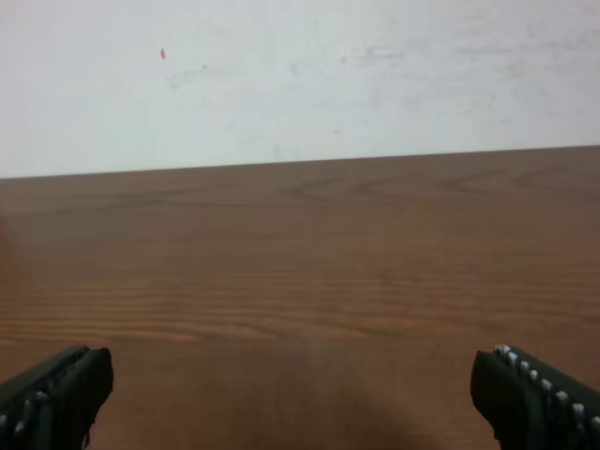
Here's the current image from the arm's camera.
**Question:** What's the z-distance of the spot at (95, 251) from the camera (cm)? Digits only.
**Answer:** 44.3

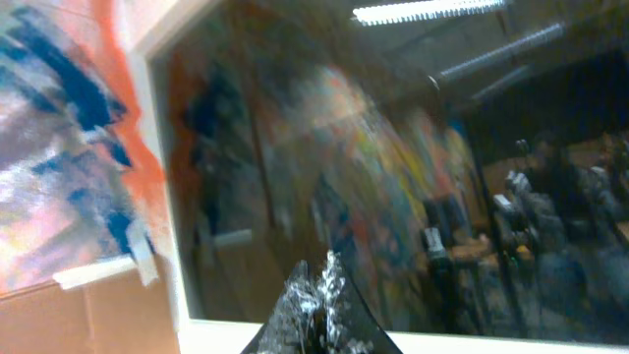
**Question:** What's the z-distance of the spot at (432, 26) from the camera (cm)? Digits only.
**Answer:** 49.3

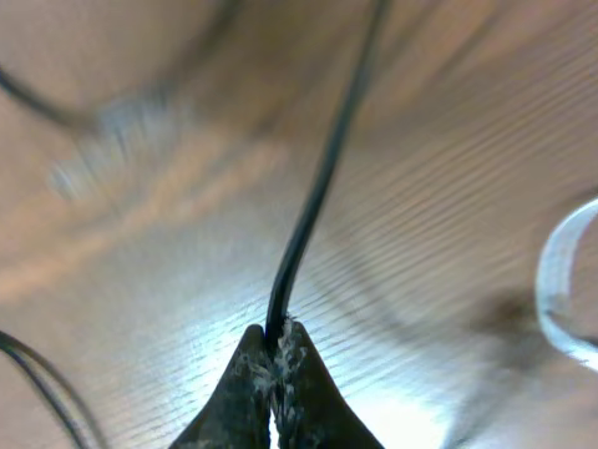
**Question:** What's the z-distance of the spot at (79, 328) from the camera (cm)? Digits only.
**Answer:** 20.4

